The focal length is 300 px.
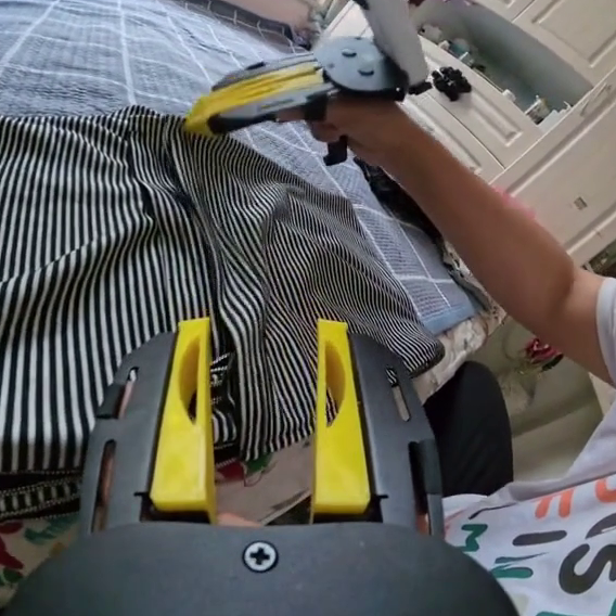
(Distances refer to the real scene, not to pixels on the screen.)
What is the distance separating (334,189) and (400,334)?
332 mm

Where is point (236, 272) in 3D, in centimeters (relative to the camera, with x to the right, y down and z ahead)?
(-5.2, -2.7, 22.1)

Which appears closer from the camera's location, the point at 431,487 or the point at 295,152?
the point at 431,487

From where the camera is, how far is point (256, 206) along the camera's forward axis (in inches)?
11.21

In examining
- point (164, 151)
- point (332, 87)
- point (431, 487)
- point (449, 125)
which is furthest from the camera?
point (449, 125)

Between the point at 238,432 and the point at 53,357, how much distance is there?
0.335 ft

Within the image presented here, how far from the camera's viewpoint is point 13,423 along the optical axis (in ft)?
0.235

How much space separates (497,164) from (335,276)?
1.285 meters

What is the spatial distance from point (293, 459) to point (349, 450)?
0.492ft

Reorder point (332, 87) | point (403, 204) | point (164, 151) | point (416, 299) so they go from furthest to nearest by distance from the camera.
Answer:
point (403, 204), point (416, 299), point (164, 151), point (332, 87)

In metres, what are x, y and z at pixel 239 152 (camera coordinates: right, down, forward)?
(-0.071, -0.172, 0.305)

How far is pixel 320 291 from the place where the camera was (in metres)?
0.285

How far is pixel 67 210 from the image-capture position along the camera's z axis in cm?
16.0

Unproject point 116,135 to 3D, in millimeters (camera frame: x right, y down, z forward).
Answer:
(-170, -164, 220)

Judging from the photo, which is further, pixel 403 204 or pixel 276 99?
pixel 403 204

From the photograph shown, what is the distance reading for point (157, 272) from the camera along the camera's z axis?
0.606 feet

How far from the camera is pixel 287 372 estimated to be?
0.663 ft

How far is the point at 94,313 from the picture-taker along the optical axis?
140 mm

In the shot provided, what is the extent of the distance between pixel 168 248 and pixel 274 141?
406mm

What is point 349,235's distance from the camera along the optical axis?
424 millimetres

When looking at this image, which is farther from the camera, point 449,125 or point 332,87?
point 449,125

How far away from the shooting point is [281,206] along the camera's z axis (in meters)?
0.317

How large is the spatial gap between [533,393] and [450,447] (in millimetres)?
1689
